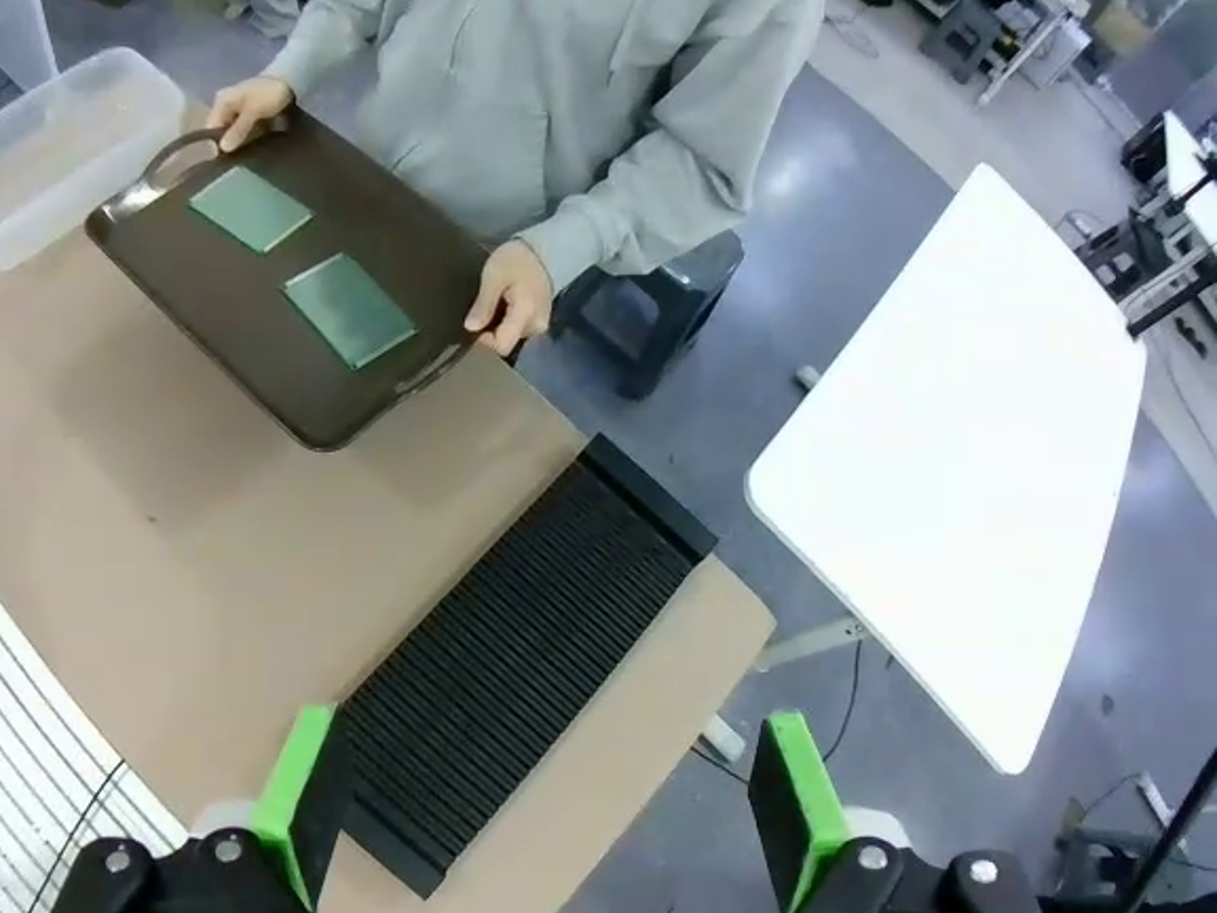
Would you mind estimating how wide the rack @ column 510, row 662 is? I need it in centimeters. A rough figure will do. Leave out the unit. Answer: 18
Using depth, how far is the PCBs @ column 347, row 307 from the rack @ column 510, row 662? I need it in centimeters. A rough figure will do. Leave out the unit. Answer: 38
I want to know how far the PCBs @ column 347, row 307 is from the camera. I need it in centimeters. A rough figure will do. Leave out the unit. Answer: 68
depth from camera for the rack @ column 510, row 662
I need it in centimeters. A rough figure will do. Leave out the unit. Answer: 74
